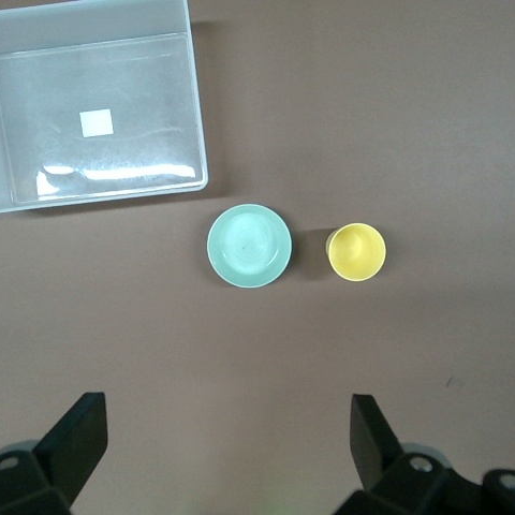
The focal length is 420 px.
(1) Should a person facing the camera turn right to look at the yellow cup at (356, 251)?
Solution: No
(2) If this photo were cropped to just its right half, would most of the yellow cup at (356, 251) survive the crop?
Solution: Yes
